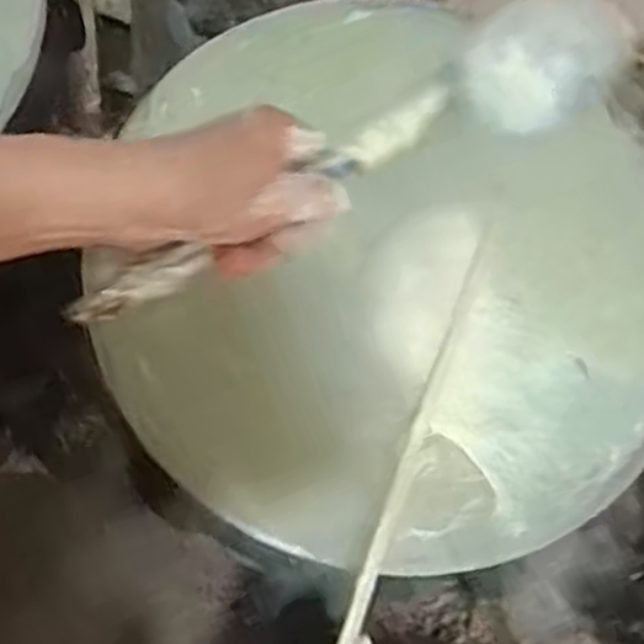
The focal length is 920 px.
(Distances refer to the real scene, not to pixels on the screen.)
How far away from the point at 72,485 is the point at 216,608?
0.28m

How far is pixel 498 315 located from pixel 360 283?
0.09 m

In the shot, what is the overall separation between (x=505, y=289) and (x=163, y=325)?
218mm

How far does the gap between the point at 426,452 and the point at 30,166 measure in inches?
12.04

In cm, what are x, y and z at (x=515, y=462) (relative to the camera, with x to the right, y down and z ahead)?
(11.6, 8.6, 57.6)

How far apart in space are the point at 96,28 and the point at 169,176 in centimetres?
95.8

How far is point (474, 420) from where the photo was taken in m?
0.58

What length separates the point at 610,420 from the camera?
0.59 metres

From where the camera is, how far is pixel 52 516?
4.406ft

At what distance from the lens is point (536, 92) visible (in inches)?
22.04

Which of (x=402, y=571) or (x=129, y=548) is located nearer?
(x=402, y=571)

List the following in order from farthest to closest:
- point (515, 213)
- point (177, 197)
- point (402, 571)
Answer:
point (515, 213) > point (402, 571) > point (177, 197)

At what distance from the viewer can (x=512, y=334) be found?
1.953 feet

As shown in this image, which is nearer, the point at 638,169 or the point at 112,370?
the point at 112,370

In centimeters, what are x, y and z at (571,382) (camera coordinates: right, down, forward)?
(15.4, 3.8, 59.7)

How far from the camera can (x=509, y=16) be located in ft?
1.77

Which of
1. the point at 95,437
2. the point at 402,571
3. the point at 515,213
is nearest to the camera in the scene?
the point at 402,571

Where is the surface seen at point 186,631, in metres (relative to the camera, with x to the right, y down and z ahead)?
(-0.201, 0.459, 1.336)

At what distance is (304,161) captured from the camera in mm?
446

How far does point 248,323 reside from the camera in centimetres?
58.1

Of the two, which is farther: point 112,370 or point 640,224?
point 640,224

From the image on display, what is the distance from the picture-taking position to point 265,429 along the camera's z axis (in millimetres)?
567

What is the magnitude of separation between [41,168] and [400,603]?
785 mm
